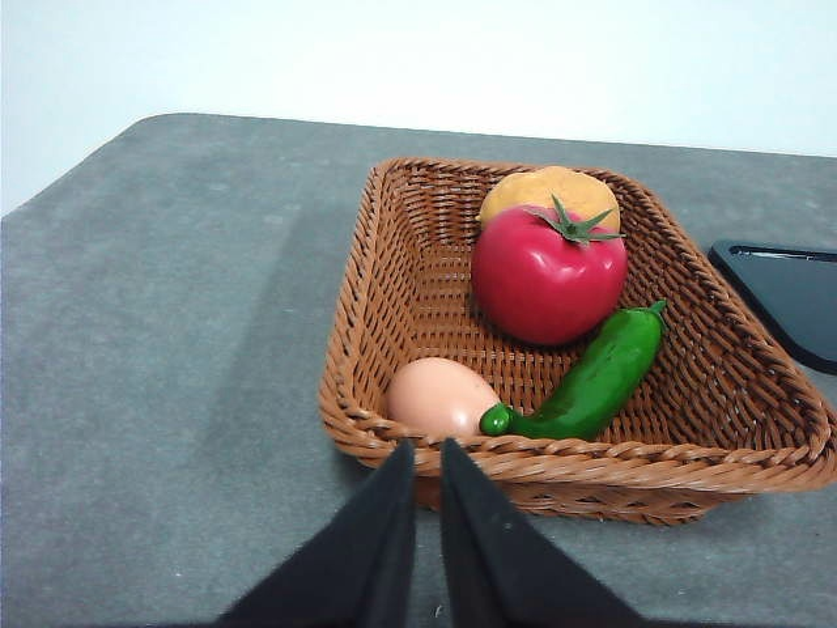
[request] If the pale egg @ column 441, row 395 and the green pepper @ column 589, row 380 traded places in a tray, with the green pepper @ column 589, row 380 moving to where the pale egg @ column 441, row 395 is, which way in the image would the green pepper @ column 589, row 380 move, left or right?
[reply] left
[request] Suppose the glossy red tomato @ column 549, row 271 gets bumped leftward in the photo. Does that move it toward the centre?
[reply] yes
[request] If the camera image were accidentally flipped horizontally twice, which side of the gripper would the glossy red tomato @ column 549, row 271 be on, right or left?
[reply] right
[request] Treating the image as a 2D array with row 0 at the bottom, is the glossy red tomato @ column 549, row 271 in a higher-numbered row than the green pepper @ column 589, row 380?
[reply] yes
[request] Using clock directions with 12 straight ahead, is the green pepper @ column 589, row 380 nearer 9 o'clock or 3 o'clock for someone in front of the camera facing it?
[reply] 9 o'clock
